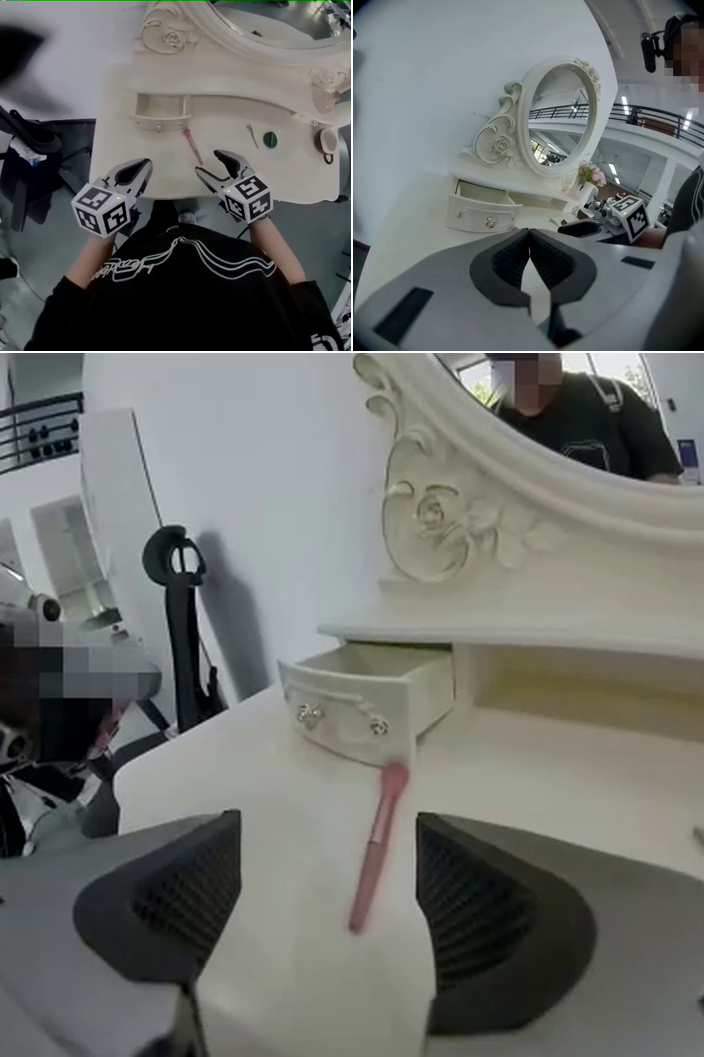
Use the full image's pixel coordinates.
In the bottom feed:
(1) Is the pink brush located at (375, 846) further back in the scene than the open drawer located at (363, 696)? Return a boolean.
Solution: false
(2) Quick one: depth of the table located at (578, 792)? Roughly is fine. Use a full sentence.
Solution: The z-distance from the camera to the table located at (578, 792) is 17 cm.
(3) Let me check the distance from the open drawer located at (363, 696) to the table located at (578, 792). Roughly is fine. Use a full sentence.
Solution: The distance separating the open drawer located at (363, 696) and the table located at (578, 792) is roughly 17 cm.
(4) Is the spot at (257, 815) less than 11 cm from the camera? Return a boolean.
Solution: false
